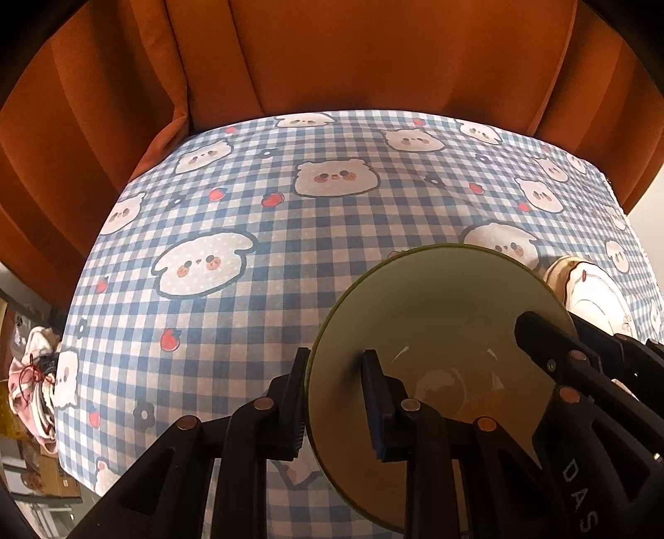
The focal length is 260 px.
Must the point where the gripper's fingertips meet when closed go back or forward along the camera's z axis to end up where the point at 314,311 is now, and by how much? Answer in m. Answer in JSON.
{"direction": "forward", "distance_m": 0.075}

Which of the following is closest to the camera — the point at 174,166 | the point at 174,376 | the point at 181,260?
the point at 174,376

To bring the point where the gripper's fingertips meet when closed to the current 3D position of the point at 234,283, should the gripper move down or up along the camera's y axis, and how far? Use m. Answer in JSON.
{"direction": "up", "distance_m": 0.040}

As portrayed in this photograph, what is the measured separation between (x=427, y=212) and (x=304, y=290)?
0.159 metres

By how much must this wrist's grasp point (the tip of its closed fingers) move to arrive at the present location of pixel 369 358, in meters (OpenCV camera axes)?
(0.015, -0.006, -0.027)

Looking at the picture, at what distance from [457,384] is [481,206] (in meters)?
0.241

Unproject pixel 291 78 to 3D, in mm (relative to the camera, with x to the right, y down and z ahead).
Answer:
(-72, -355, 316)

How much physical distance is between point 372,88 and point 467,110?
0.202 meters

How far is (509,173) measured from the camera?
1.024 ft

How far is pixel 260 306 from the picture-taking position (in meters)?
0.208

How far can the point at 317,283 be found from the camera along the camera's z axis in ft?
0.716

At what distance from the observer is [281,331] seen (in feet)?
0.650

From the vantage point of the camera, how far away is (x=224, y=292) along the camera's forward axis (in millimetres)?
215

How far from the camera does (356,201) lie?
26.5 cm

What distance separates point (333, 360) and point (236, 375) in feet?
0.384

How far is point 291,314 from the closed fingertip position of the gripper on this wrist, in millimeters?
84

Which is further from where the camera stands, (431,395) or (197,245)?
(197,245)

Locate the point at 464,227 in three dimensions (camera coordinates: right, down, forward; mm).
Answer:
(142, -69, 250)

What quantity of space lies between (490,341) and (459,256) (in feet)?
0.166

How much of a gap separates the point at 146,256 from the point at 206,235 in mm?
84

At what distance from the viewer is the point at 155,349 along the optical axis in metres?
0.188

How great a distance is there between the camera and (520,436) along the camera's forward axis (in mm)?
85

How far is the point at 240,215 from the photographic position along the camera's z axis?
259 mm

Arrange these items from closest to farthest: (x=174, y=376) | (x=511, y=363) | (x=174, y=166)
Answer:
(x=511, y=363) < (x=174, y=376) < (x=174, y=166)

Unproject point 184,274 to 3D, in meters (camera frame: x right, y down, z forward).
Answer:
(-0.151, -0.016, 0.225)

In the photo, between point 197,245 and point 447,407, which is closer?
point 447,407
